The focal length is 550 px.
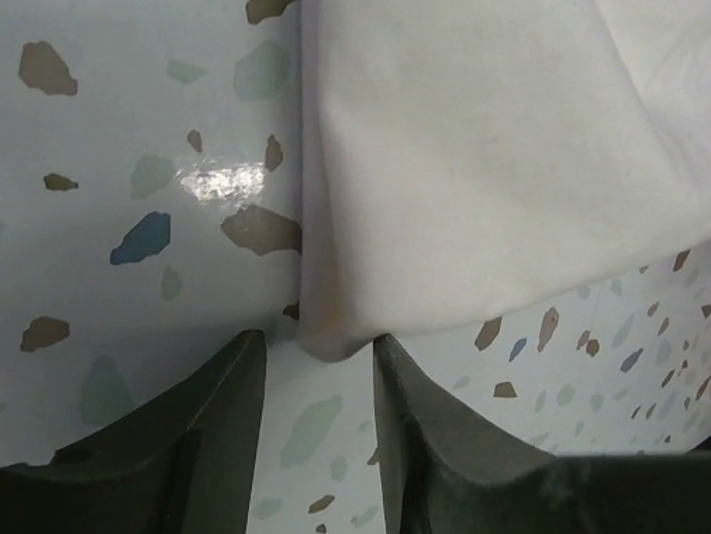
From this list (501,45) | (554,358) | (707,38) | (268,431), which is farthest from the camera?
(554,358)

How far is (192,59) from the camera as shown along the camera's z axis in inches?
4.55

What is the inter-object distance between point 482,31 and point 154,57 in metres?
0.07

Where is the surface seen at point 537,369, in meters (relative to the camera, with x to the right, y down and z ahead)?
(0.080, 0.045, 0.245)

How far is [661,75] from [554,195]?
6.6 cm

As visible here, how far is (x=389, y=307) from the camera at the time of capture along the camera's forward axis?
0.14m

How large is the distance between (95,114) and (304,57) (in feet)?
0.16

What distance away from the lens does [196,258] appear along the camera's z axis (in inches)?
5.24

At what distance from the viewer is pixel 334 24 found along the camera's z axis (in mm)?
113

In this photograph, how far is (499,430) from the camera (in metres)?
0.08

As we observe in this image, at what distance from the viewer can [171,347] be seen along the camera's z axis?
138 millimetres

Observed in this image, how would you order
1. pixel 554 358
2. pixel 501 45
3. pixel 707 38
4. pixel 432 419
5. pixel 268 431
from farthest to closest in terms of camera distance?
pixel 554 358 → pixel 707 38 → pixel 268 431 → pixel 501 45 → pixel 432 419

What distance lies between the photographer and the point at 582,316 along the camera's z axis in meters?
0.25

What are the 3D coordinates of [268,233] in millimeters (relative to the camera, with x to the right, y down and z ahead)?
(-23, -9, 142)

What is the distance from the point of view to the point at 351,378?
179 mm

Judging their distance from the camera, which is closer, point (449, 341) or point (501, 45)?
point (501, 45)

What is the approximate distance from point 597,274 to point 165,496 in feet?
0.52

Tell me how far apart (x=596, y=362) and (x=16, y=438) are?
0.25 meters

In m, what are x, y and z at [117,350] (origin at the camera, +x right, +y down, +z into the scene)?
(-0.057, 0.020, 0.130)

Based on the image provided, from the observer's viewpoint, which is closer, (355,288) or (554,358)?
(355,288)

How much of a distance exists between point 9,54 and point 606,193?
15.1 cm

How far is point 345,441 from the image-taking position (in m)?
0.19

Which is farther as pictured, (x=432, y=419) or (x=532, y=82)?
(x=532, y=82)
